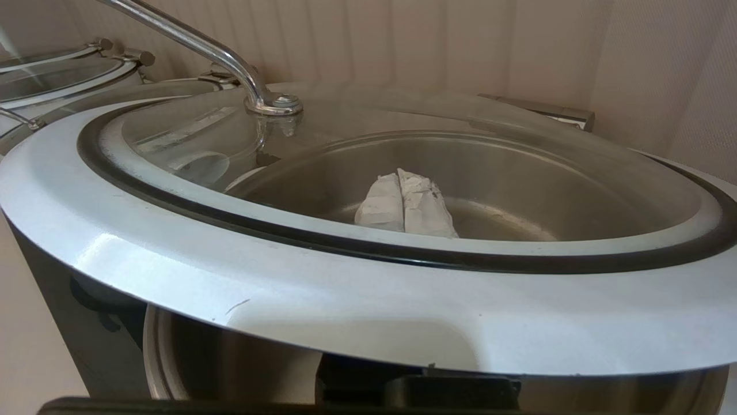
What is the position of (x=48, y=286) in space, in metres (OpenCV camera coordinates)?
(-0.358, 0.086, 0.406)

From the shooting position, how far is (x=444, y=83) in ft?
1.387

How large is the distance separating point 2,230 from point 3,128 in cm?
16.4

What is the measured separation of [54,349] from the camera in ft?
1.103

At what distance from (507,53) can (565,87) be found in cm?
6.5

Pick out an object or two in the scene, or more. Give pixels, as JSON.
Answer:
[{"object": "glass", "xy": [403, 203]}, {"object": "steel hinge", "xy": [553, 110]}, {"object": "lid", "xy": [345, 305]}]

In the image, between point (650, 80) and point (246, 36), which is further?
point (246, 36)

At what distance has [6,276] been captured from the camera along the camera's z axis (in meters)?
0.440

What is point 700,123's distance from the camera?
284mm

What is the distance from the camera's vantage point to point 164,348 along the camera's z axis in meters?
0.188

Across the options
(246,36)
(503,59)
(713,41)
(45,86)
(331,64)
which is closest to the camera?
(713,41)

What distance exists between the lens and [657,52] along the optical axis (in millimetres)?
280

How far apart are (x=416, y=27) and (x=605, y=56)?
19.5 cm

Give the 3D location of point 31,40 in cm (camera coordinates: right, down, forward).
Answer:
(-107.7, -53.4, 116.3)

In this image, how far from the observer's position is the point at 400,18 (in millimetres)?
418

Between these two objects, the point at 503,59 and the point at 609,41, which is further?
the point at 503,59

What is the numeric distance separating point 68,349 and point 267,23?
1.629ft

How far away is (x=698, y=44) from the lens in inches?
10.36
